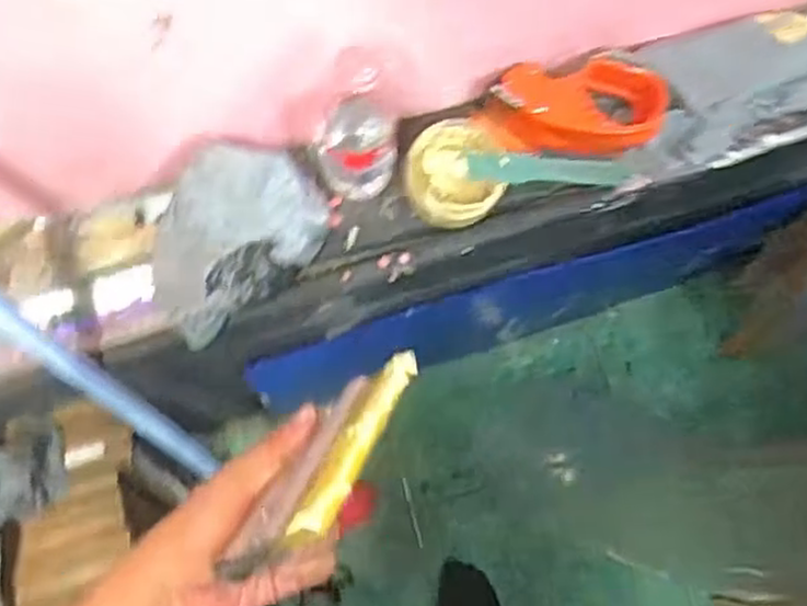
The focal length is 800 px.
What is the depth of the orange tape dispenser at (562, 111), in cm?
76.9
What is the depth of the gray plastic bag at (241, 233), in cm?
71.4
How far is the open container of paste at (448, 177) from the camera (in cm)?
75.3
